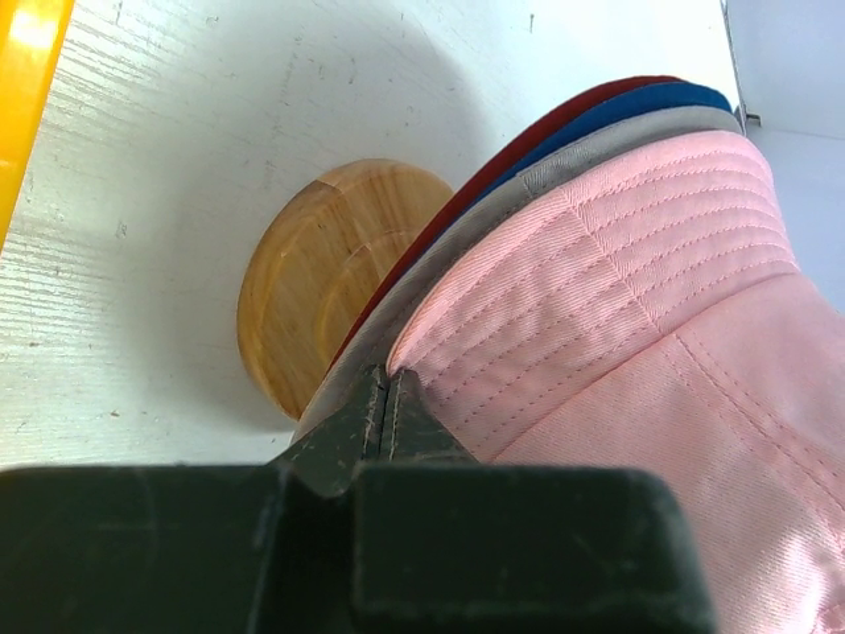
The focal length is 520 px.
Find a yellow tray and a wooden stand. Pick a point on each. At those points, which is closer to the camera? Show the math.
Yellow tray: at (33, 25), depth ≈ 10.7 cm
Wooden stand: at (326, 251), depth ≈ 24.6 cm
Comparison: 10.7 < 24.6
Closer: yellow tray
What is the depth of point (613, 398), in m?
0.147
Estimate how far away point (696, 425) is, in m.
0.145
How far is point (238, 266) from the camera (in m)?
0.236
